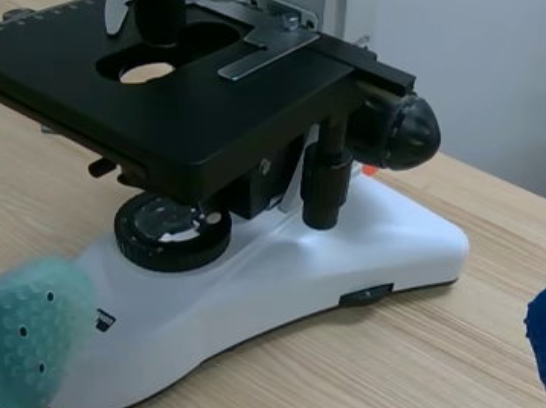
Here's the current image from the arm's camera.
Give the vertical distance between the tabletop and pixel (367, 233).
about 0.052 metres
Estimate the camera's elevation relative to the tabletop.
about 0.309 metres
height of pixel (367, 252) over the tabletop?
about 0.048 metres
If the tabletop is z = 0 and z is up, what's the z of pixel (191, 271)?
about 0.073 metres
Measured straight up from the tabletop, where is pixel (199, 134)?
about 0.186 metres
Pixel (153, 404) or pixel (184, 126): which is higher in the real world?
pixel (184, 126)
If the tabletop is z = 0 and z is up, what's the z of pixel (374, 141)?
about 0.124 metres
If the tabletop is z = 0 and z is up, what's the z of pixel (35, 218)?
about 0.000 metres
